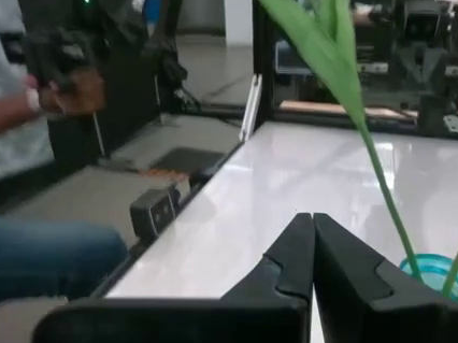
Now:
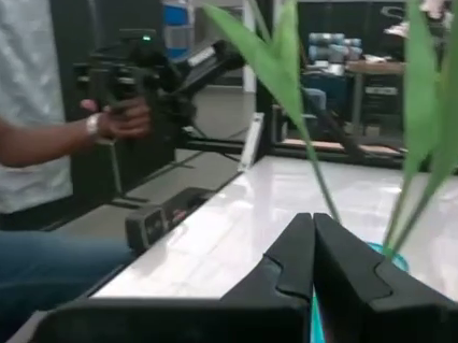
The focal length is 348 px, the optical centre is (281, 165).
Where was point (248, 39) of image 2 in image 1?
[296, 15]
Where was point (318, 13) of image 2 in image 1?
out of view
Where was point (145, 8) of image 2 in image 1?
out of view
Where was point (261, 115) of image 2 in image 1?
[260, 77]
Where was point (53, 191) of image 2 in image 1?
[34, 157]
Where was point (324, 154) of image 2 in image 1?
[328, 119]
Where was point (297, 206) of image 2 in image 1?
[303, 179]
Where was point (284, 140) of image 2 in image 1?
[282, 103]
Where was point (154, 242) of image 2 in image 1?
[163, 229]
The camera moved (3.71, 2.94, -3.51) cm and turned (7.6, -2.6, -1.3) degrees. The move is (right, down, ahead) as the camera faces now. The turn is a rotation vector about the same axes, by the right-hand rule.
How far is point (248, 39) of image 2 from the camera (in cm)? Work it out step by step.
Match in image 1: (296, 15)
Lens distortion: small
Without the rotation = (296, 15) rotated by (-7.6, 2.6, 1.3) degrees = (314, 67)
Disparity in x = 314 − 248 = 66 px
Pixels from centre = 314 − 281 = 33 px
Depth = (focal length × move right − pixels from centre × move ahead) ÷ disparity = (348 × 3.71 − 33 × (-3.51)) ÷ 66 = (1291.08 − (-115.83)) ÷ 66 = 1406.91 ÷ 66 = 21.3 cm
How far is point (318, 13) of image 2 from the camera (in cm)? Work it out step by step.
Match in image 1: out of view, so can't triangulate
Depth ≈ 427.7 cm
